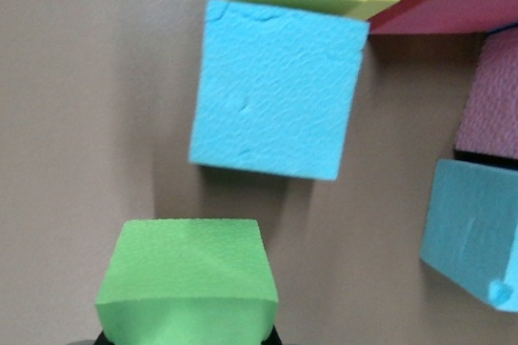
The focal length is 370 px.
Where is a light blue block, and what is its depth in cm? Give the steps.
Position in the image: (280, 70)
Edges: (267, 173), (288, 8)
Span in the image = √((288 - 267)² + (173 - 8)²) = 166 px
Actual span ≈ 5.9 cm
Distance from the camera = focal length · actual span / span in the image = 370 · 5.9 / 166 = 13.2 cm
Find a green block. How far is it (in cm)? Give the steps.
Position in the image: (187, 303)
Edges: (101, 320), (273, 320)
Span in the image = 273 - 101 = 172 px
Actual span ≈ 5.8 cm
Distance from the camera = focal length · actual span / span in the image = 370 · 5.8 / 172 = 12.5 cm
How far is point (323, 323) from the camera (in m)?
0.23
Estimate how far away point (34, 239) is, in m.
0.21
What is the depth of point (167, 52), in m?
0.19
